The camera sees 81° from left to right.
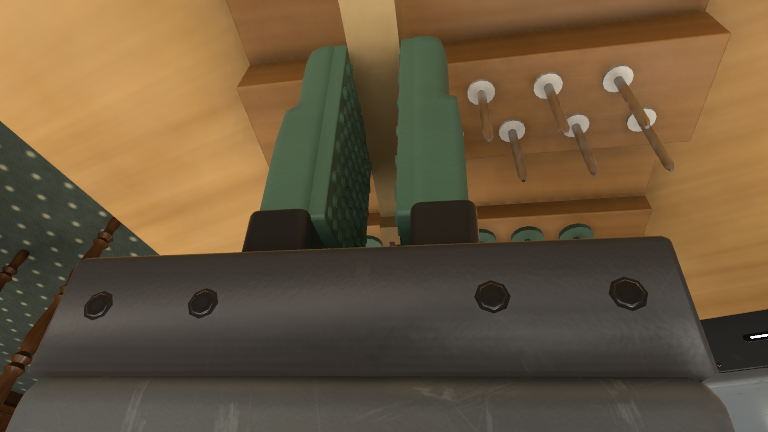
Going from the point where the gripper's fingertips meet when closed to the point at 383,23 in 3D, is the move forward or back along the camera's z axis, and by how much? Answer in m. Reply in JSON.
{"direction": "back", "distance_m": 0.021}

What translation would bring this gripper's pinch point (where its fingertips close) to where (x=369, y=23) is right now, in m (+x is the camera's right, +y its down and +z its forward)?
(-0.004, -0.012, -0.021)

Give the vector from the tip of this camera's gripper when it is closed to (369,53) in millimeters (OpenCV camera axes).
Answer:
(-4, -7, -16)

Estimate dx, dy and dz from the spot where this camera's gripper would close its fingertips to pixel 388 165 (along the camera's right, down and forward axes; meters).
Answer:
(0.001, 0.018, 0.008)

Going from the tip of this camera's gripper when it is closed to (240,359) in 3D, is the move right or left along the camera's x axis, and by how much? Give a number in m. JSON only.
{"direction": "left", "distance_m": 0.020}

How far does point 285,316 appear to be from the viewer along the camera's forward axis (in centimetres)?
6.6

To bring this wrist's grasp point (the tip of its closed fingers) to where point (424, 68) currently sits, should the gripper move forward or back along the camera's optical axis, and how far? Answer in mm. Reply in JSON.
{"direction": "back", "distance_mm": 25}

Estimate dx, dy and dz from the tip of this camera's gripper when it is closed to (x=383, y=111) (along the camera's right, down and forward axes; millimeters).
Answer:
(0, 5, -5)

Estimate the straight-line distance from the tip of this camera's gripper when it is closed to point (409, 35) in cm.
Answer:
8.9

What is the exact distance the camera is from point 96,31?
22.3cm

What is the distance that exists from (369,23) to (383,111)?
0.078 feet

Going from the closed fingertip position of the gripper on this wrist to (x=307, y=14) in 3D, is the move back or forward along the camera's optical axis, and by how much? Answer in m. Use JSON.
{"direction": "forward", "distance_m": 0.071}

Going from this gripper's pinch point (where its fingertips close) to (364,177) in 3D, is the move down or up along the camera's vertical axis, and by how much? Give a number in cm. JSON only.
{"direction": "down", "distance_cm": 2.2}

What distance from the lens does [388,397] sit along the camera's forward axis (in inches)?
2.25

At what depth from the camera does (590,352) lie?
5.7 cm

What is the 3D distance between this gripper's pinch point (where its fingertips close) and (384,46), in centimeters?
1.9

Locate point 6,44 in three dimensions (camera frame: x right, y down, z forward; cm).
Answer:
(-19.2, -8.7, 23.1)

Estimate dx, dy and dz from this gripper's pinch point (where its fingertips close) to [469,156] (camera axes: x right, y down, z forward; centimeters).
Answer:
(4.1, 0.4, 9.2)
